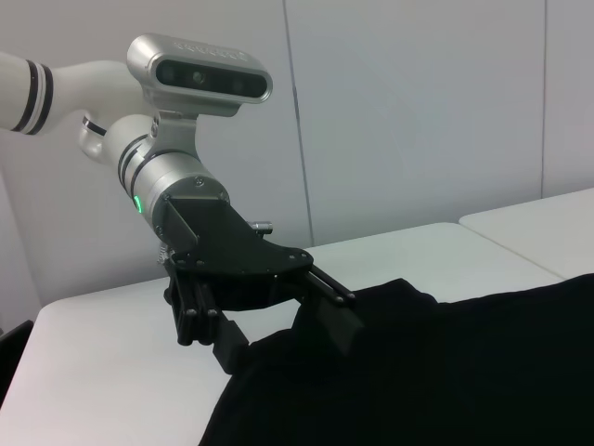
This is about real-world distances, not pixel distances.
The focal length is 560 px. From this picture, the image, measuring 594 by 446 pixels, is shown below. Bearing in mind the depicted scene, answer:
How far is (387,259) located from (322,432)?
346 millimetres

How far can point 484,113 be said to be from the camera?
874 mm

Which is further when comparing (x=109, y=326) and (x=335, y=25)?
(x=335, y=25)

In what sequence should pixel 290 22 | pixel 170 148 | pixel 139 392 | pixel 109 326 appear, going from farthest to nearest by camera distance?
pixel 290 22, pixel 109 326, pixel 139 392, pixel 170 148

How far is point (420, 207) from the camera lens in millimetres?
908

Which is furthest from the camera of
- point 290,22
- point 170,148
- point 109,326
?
point 290,22

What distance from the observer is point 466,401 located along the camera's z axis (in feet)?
1.43

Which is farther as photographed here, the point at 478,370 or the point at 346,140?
the point at 346,140

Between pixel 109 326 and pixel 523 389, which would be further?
pixel 109 326

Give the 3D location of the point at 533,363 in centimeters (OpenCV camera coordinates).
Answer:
(19.2, 11.6, 47.2)

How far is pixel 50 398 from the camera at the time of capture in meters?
0.52

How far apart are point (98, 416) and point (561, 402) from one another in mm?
374

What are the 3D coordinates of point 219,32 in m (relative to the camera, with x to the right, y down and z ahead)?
(-0.114, -0.263, 0.775)

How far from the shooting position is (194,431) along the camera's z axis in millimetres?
452

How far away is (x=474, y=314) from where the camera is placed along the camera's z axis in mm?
561

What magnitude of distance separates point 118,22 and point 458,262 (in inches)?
21.07

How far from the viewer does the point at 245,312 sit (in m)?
0.64

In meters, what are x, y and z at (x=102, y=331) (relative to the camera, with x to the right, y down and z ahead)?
(-0.226, 0.121, 0.641)

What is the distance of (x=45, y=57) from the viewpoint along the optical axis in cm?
73.2

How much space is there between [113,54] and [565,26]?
0.65 meters

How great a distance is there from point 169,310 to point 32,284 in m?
0.27

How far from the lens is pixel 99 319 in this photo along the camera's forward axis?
67.2 centimetres

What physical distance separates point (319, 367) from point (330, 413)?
6.2 cm
